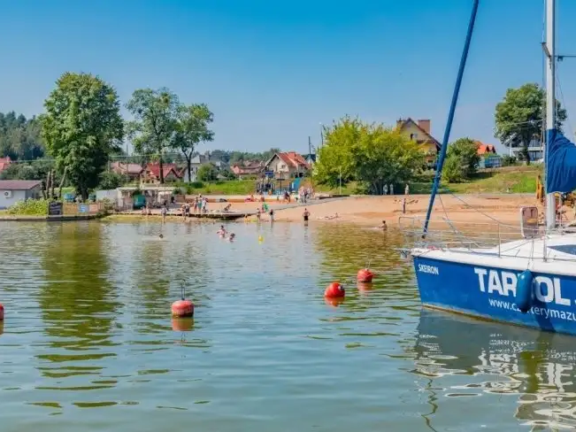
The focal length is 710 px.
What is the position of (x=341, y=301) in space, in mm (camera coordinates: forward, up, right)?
(22247, -2673, 1690)

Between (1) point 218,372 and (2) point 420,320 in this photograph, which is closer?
(1) point 218,372

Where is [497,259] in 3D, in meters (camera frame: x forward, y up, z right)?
(16.74, -1.03, 4.95)

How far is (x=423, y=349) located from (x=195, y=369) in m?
5.21

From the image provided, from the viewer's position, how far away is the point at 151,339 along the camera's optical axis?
55.3 ft

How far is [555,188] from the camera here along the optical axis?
671 inches

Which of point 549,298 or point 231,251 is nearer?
point 549,298

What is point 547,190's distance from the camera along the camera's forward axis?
17.3m

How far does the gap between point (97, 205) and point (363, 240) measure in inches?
1603

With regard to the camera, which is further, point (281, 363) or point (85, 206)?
point (85, 206)

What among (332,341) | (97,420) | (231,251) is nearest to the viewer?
(97,420)

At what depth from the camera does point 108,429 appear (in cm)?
1080

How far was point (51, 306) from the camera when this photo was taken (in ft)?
70.5

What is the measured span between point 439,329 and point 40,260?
75.8ft

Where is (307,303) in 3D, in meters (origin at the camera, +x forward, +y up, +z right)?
(21.95, -2.69, 0.60)

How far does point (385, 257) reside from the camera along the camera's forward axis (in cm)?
3495

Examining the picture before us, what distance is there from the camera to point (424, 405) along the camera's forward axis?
12.0 metres

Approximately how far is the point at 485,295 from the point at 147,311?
9.56m

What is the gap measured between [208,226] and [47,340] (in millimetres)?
44893

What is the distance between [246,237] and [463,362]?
34.3m

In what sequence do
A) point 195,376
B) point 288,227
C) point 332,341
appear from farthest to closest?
1. point 288,227
2. point 332,341
3. point 195,376

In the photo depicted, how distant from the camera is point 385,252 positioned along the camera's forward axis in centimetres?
3704

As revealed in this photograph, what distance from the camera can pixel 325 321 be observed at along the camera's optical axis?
19.1 m
